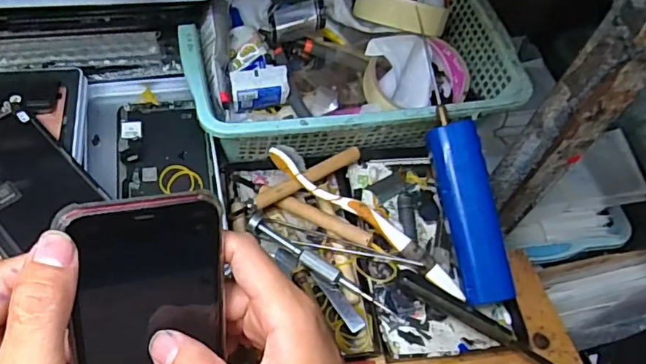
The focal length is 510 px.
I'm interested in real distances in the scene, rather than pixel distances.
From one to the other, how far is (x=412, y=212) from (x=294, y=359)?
0.212 m

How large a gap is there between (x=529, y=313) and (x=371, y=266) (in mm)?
123

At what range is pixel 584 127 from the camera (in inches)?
13.14

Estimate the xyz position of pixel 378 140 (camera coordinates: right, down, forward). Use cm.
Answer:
(4.4, -3.4, 44.2)

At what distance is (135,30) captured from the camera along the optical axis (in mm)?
419

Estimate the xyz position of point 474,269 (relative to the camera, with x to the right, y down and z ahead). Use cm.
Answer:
(10.6, 6.3, 37.8)

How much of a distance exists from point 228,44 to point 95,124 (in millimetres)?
131

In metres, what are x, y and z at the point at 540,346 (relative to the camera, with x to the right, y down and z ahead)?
(0.156, 0.121, 0.388)

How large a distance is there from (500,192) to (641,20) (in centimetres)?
15.1

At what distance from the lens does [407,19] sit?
46.7cm

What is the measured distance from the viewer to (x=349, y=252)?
1.290 feet

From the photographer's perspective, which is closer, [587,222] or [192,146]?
[192,146]

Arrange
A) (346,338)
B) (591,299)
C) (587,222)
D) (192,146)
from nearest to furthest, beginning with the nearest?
(346,338) → (192,146) → (591,299) → (587,222)

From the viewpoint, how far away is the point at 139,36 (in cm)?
42.3

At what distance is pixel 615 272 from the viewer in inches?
20.70

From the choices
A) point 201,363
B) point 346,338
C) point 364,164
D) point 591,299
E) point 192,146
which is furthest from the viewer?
point 591,299

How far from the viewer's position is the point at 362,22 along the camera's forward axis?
466 mm

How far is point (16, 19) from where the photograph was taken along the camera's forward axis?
0.380 m

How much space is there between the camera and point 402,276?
1.218 ft

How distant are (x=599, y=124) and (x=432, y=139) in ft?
0.346

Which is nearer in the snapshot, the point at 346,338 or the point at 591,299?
the point at 346,338

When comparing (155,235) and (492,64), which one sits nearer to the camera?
(155,235)

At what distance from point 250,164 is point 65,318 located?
10.38 inches
